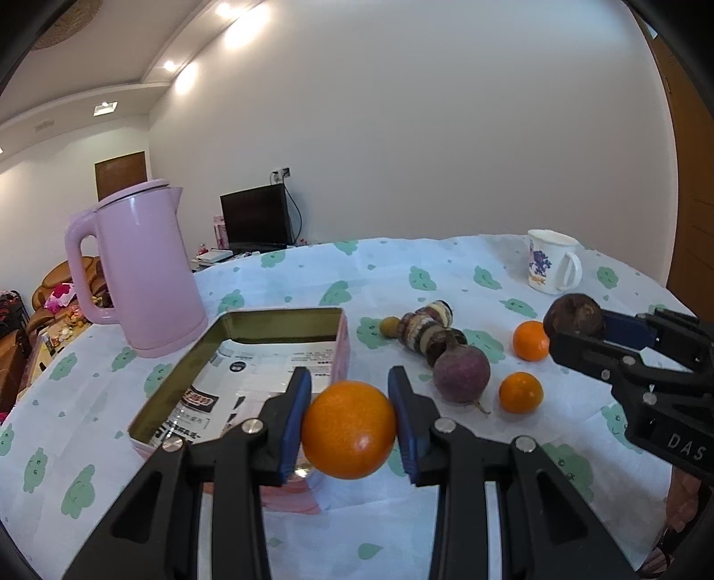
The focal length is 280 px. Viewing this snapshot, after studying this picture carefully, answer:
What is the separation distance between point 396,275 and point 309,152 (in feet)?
4.95

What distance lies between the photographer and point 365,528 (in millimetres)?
123

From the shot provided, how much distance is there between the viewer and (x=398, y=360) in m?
0.27

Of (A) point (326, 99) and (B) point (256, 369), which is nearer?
(B) point (256, 369)

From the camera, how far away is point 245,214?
1.93m

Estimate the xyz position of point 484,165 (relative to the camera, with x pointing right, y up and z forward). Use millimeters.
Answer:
(661, 688, 1098)

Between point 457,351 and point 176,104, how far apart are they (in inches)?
149.30

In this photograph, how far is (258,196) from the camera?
5.833 ft

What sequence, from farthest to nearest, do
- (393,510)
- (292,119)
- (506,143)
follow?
(292,119)
(506,143)
(393,510)

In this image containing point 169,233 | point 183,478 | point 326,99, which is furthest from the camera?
point 326,99

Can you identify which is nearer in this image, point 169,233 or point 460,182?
point 169,233

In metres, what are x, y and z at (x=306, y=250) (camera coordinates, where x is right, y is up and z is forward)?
(-0.078, 0.099, 0.475)

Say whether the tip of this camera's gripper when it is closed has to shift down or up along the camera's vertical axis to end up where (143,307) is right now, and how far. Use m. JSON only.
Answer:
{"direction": "up", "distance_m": 0.032}

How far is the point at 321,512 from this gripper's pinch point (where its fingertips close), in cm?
9.6

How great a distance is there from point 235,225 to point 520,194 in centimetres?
202.5

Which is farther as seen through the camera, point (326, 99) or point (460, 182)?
point (326, 99)

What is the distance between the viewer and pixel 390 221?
150.0 centimetres

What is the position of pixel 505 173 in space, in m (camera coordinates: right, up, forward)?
(0.757, 0.642, 1.055)

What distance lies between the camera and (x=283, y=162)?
5.610 feet

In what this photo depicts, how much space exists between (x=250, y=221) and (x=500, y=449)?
2.15 metres

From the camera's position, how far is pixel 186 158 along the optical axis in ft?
7.61

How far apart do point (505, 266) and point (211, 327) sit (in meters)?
0.49

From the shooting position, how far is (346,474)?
82mm

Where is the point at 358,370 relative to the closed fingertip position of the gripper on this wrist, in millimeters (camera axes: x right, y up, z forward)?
(9, -30, 137)

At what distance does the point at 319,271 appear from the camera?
45.4 cm

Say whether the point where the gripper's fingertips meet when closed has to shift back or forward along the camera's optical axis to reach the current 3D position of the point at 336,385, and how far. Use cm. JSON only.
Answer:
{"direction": "back", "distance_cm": 2.9}

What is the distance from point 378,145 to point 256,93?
3.876 feet
